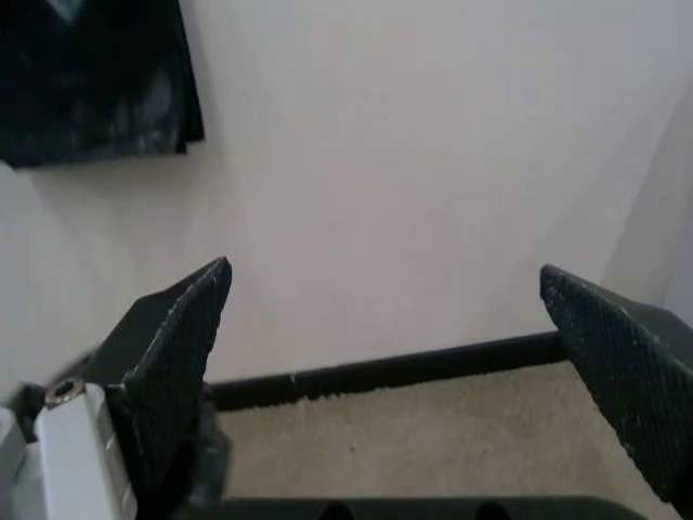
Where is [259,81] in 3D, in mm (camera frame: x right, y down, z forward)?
(-120, -203, 521)

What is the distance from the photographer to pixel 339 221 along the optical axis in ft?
1.959

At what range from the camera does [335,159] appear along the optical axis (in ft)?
1.843

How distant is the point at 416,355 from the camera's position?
2.265 ft

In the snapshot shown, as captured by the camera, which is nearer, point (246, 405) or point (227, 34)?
point (227, 34)

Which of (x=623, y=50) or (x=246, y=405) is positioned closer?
(x=623, y=50)

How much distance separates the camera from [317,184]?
57.5 cm

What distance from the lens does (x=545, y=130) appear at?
55.0 centimetres

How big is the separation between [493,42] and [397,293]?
33.6 cm

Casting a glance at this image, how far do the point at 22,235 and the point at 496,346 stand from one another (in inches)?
34.22

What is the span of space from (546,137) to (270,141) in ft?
1.446

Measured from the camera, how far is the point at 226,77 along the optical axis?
0.519m

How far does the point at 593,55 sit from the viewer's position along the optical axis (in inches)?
20.22

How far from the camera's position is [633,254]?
625 millimetres

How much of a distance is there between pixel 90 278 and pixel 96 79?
0.289m

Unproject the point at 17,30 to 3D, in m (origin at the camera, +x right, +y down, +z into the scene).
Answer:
(-0.403, -0.219, 0.438)

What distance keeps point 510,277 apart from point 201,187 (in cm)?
55.6

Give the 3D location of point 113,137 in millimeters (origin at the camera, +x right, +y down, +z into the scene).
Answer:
(-321, -134, 494)

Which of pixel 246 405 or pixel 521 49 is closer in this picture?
pixel 521 49

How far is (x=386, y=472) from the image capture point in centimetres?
57.6

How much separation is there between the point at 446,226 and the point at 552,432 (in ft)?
1.043
